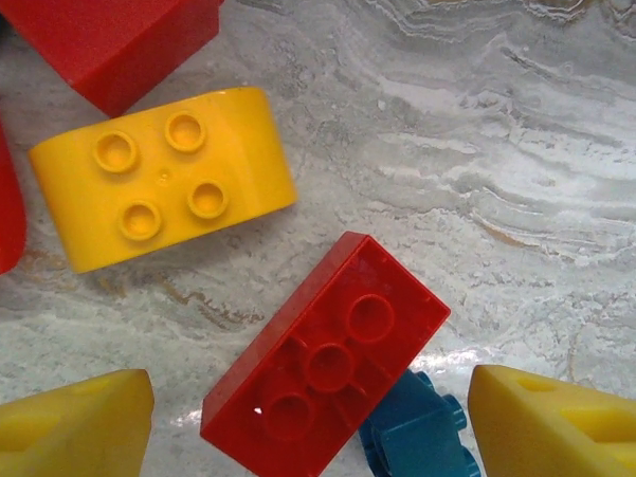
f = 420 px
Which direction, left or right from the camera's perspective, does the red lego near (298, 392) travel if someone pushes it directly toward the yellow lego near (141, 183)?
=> left
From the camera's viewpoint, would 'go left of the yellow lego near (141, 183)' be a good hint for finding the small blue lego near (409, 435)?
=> no
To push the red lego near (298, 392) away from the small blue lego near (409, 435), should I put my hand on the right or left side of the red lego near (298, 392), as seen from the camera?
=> right
